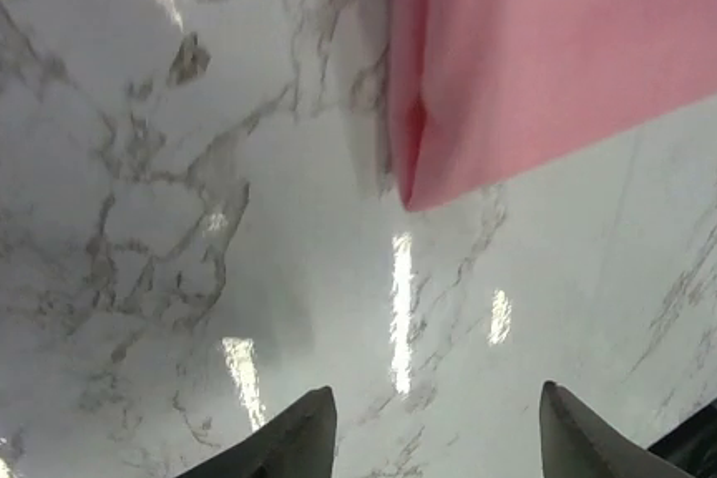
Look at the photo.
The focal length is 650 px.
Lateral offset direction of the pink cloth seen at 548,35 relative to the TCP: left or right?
Hmm, right.
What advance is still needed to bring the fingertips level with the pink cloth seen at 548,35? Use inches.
Approx. 1.7 in.
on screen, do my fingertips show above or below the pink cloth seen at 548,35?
In the picture, the fingertips are below the pink cloth seen at 548,35.
